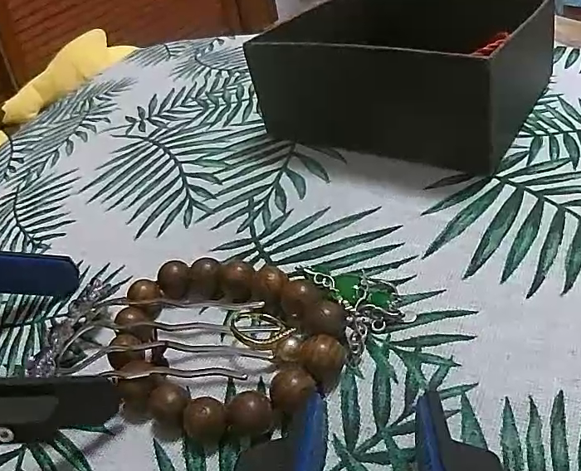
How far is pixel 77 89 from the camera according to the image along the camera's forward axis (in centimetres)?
47.0

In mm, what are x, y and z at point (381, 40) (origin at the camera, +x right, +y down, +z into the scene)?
(58, -135, 329)

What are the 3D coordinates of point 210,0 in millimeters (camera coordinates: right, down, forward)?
(-243, -664, 1331)

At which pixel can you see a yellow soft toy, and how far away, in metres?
(56, 79), 0.717 metres

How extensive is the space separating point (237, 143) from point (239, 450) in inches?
7.40

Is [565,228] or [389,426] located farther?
[565,228]

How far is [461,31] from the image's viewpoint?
0.291 meters

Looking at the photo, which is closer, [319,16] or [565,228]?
[565,228]

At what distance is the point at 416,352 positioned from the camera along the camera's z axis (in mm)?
152

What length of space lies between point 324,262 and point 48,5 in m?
1.042

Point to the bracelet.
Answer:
(206, 410)

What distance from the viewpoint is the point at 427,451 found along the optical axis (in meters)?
0.094

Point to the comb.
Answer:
(73, 332)

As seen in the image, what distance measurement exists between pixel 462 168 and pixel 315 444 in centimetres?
15.3

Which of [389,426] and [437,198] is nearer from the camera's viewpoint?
[389,426]

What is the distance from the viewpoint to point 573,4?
1585 millimetres

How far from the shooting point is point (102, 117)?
0.385 m

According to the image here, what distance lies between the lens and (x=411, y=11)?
0.306 meters

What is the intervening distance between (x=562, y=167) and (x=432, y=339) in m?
0.114

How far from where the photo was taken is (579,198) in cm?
18.8
